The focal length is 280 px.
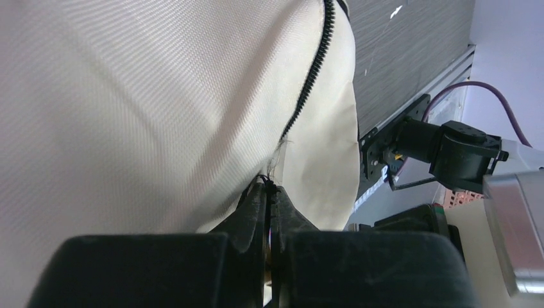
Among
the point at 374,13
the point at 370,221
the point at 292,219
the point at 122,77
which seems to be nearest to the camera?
the point at 292,219

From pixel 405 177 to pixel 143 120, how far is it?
21.01 inches

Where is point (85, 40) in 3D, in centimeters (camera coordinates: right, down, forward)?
(-10.2, -6.3, 15.0)

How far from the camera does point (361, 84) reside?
1.213 ft

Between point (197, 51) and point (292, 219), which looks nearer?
point (292, 219)

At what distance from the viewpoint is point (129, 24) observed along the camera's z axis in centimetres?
16.2

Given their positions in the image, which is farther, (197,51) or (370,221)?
(370,221)

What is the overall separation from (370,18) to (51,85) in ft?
1.090

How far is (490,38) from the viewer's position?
563mm

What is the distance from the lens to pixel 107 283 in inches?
1.20

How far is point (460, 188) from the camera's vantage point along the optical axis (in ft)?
1.271

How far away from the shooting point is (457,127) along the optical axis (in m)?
0.402

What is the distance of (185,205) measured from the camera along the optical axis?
7.12 inches

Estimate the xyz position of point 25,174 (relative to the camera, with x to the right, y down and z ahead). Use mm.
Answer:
(-130, 10, 144)

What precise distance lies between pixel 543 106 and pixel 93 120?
77.0 cm

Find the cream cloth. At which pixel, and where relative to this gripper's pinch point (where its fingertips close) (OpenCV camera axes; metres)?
(128,96), offset (-0.082, -0.053, 0.014)

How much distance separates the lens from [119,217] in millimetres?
171

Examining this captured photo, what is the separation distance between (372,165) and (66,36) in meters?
0.417
